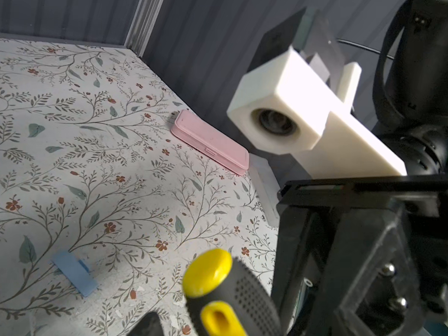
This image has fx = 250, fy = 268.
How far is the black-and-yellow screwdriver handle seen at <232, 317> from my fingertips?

3.2 centimetres

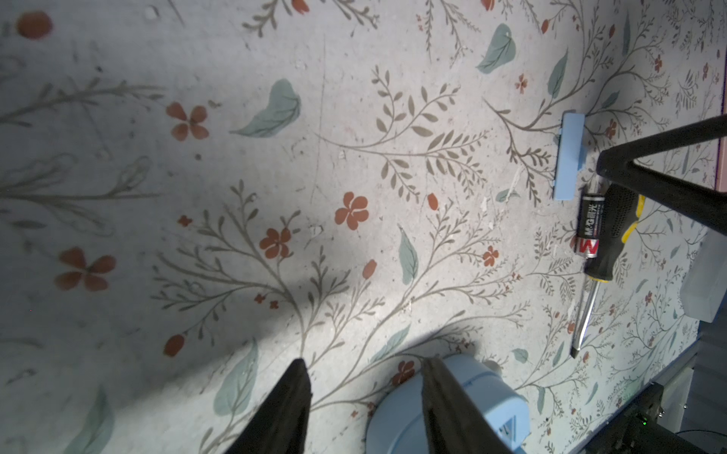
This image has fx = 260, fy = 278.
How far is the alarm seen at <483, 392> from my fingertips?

7.8 centimetres

